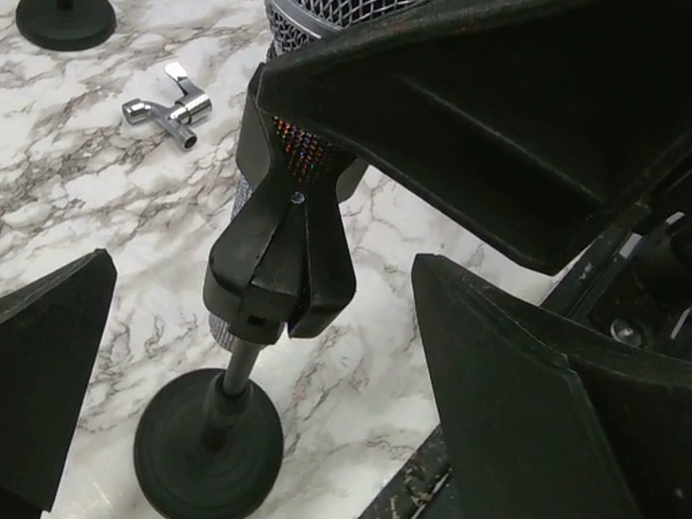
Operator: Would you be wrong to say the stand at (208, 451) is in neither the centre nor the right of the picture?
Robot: no
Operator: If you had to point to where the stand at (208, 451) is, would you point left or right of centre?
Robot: left
